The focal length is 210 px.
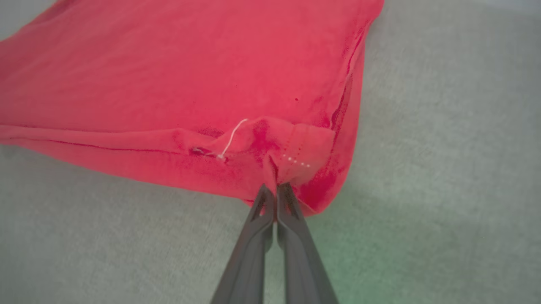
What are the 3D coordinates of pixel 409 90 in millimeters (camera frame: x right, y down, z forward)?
(109, -47, 161)

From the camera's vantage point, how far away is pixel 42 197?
0.184 meters

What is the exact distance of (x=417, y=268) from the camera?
0.123 metres

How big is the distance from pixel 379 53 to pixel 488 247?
0.521ft

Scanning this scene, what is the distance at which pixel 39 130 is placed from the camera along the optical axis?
176 millimetres

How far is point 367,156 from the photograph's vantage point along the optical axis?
0.147 metres

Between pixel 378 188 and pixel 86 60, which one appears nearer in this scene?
pixel 378 188

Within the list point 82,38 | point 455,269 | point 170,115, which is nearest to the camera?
point 455,269

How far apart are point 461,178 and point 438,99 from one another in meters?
0.061

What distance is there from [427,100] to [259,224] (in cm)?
16.2

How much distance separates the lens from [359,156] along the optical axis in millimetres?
148

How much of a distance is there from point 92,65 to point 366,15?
253 millimetres

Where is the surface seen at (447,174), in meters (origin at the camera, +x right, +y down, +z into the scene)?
(0.120, 0.016, 0.137)

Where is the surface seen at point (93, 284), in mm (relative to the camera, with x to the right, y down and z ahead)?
(-139, 106, 156)

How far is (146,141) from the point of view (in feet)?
0.523

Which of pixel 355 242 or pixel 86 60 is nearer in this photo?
pixel 355 242

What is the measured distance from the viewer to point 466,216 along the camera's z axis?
128mm

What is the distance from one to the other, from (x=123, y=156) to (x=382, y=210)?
195 mm

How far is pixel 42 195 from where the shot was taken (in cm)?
18.5

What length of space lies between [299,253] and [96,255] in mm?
184

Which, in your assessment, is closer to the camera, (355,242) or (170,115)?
(355,242)

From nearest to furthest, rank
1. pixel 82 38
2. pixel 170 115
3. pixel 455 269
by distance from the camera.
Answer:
pixel 455 269, pixel 170 115, pixel 82 38

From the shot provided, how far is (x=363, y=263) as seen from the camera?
128 millimetres
